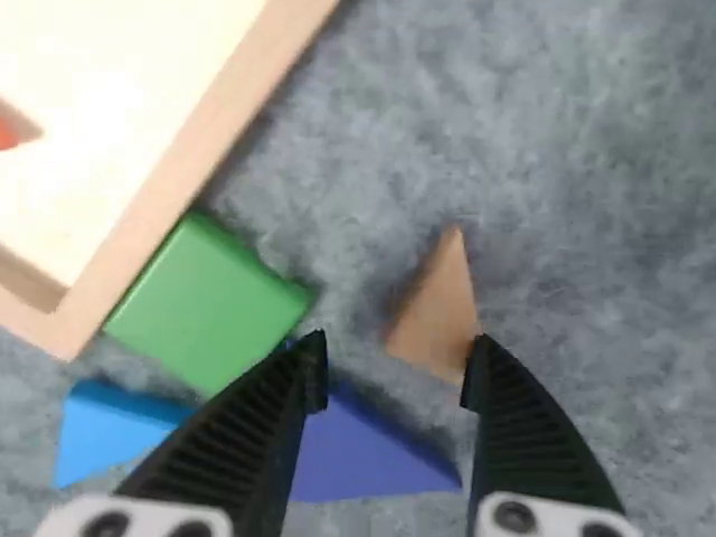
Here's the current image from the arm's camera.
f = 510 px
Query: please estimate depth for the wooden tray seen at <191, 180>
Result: 0.106m.
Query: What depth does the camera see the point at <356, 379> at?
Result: 0.137m.
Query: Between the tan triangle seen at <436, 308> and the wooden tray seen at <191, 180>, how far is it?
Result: 0.062m.
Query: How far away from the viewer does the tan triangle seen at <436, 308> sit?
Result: 0.119m.
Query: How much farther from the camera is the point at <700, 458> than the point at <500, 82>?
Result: 0.038m.
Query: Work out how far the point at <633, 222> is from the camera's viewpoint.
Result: 0.119m.
